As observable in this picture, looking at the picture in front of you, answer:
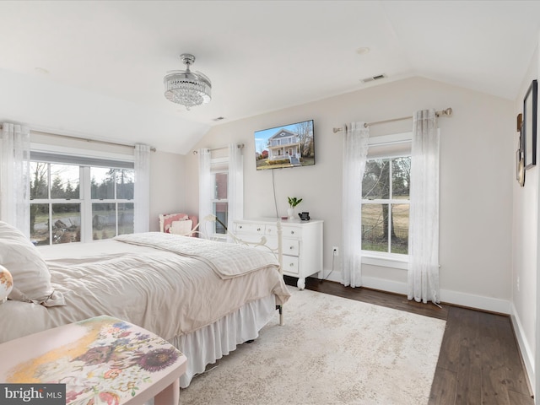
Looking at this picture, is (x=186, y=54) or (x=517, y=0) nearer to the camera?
(x=517, y=0)

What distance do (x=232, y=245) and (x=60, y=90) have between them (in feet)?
10.4

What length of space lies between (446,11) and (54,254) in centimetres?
334

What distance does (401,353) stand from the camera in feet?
7.00

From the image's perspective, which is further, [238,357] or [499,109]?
[499,109]

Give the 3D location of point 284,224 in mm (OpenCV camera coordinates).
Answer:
(192, 291, 3672)

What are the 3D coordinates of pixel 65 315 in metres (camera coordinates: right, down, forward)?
(-0.90, 0.50, 1.24)

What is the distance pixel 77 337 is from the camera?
3.12ft

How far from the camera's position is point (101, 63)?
294 cm

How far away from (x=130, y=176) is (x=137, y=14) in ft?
11.5

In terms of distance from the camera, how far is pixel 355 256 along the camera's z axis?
3656mm

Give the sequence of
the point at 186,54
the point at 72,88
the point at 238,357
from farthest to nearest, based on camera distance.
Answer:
1. the point at 72,88
2. the point at 186,54
3. the point at 238,357

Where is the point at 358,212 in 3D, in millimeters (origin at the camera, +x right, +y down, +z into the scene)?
(1135, 125, 3637)

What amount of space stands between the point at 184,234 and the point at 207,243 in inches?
117

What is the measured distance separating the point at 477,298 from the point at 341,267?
4.86 ft

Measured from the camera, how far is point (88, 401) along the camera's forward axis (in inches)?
25.6

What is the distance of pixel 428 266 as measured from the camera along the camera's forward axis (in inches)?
124

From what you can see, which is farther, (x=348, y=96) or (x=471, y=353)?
(x=348, y=96)

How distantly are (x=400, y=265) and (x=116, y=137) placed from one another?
4.73 metres

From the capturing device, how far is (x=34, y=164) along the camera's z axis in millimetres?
4098

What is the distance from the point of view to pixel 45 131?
13.3 feet

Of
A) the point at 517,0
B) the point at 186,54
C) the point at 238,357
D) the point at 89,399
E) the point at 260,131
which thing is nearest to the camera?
the point at 89,399

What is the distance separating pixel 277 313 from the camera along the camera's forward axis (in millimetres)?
2771
